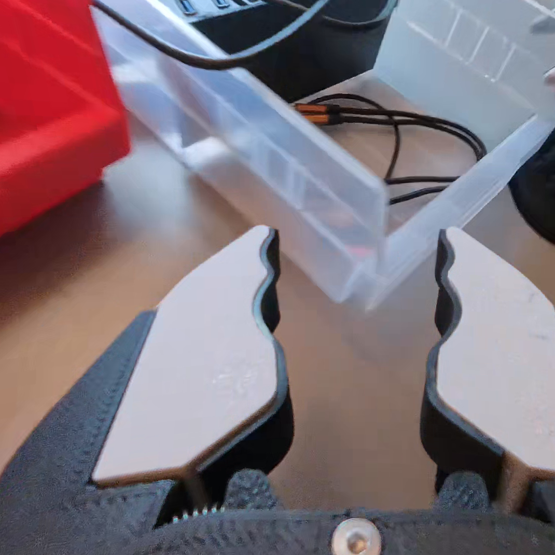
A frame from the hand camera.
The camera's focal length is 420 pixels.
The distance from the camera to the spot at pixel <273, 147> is 0.187m.
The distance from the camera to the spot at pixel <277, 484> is 0.180m.
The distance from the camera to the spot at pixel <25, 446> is 0.075m.
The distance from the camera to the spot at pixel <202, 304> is 0.099m.
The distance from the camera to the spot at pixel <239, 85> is 0.180m.
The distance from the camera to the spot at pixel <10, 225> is 0.215m.
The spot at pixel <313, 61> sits 0.276m from the camera.
